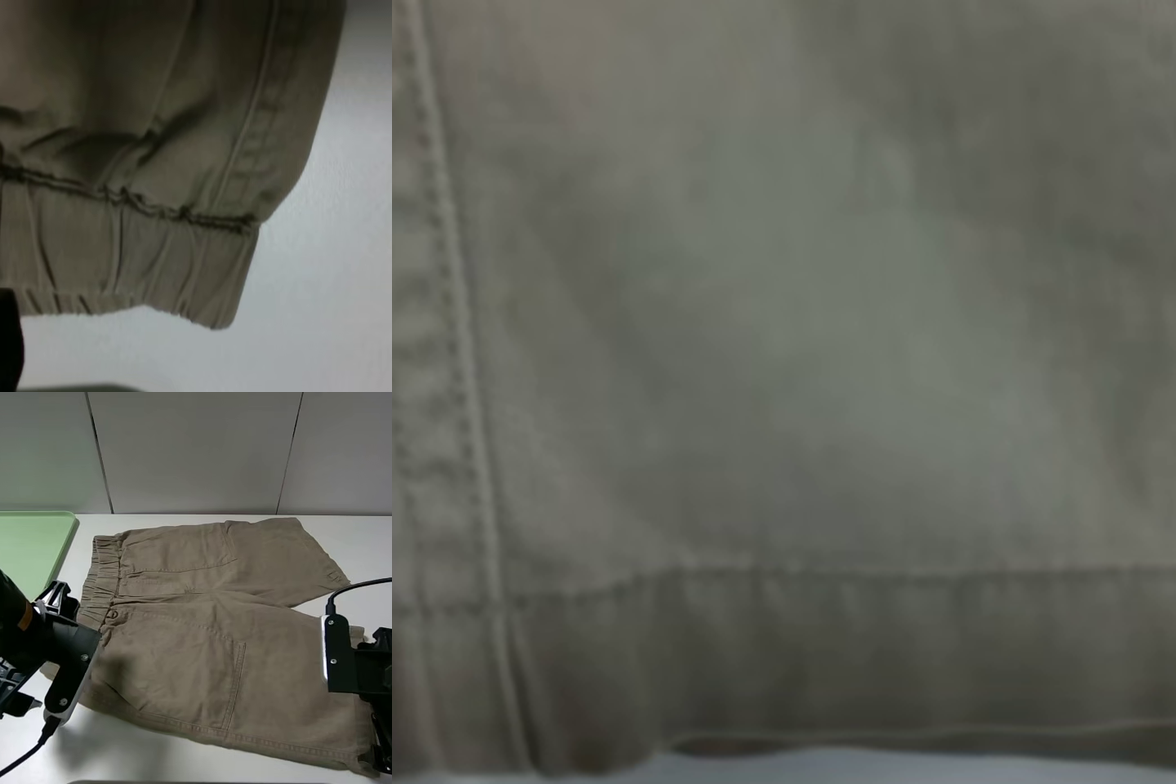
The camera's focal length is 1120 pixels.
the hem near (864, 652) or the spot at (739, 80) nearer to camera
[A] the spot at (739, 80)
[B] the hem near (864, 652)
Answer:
A
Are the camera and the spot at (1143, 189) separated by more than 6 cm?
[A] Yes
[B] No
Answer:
A
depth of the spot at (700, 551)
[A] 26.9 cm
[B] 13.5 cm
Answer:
B
